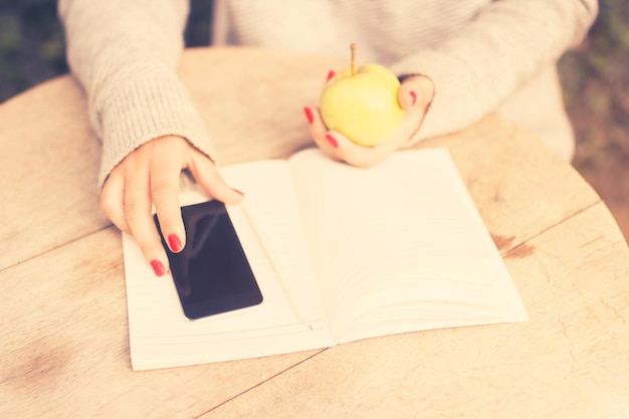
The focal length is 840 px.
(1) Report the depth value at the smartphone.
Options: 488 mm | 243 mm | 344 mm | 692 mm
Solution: 692 mm
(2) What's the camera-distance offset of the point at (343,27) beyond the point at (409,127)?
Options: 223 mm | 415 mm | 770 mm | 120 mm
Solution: 223 mm
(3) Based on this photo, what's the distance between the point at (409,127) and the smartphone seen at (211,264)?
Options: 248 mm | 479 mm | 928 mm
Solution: 248 mm
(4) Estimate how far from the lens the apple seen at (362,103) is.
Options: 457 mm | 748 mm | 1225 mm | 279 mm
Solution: 748 mm
